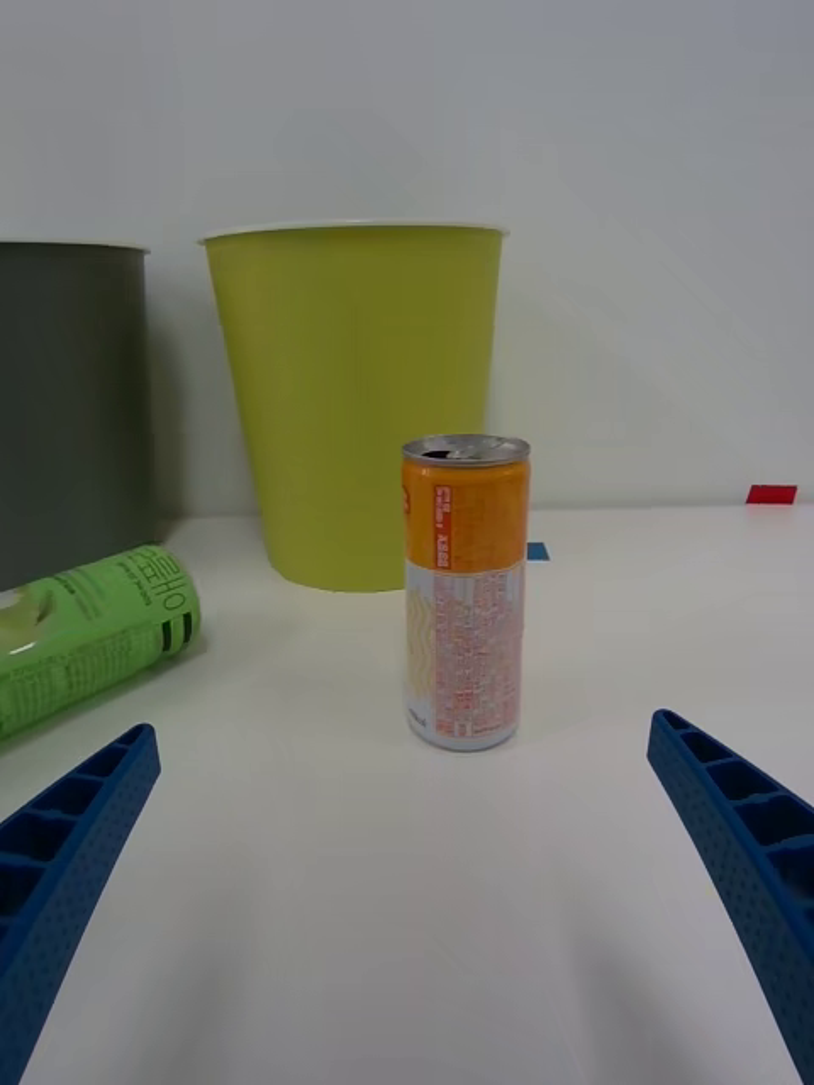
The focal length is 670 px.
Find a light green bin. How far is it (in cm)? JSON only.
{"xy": [353, 399], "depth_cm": 39.9}
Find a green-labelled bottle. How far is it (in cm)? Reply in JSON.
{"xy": [83, 634], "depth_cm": 31.5}
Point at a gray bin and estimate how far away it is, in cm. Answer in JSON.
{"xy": [70, 409], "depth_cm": 43.5}
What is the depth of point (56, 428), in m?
0.433
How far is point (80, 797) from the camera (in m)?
0.129
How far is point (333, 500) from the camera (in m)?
0.431
